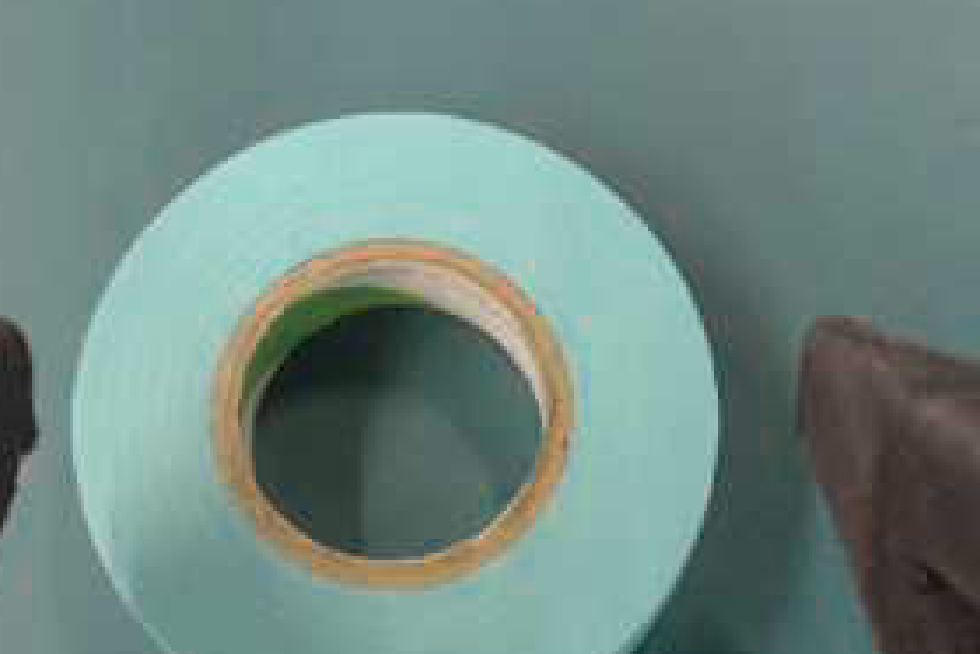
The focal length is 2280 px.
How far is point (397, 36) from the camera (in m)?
0.210
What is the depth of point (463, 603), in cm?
18.1
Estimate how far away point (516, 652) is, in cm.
18.0
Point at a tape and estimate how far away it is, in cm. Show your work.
Pixel: (432, 652)
Edge pixels: (75, 435), (715, 435)
Span in the image = 715 - 75 = 640 px
True span ≈ 5.2 cm
Distance = focal length · true span / span in the image = 2280 · 5.2 / 640 = 18.5 cm
